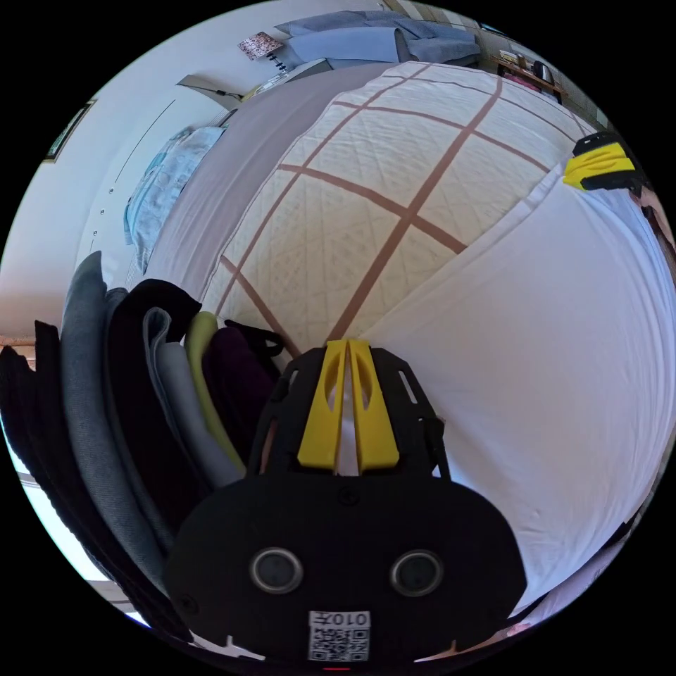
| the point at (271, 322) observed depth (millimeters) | 195 |
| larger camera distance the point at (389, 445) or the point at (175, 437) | point at (175, 437) |
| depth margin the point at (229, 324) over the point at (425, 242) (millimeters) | 81 |
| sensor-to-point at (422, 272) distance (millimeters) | 136 |
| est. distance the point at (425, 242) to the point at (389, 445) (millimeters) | 144 |
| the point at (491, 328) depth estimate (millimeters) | 108 |
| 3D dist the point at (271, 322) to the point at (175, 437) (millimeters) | 138 |
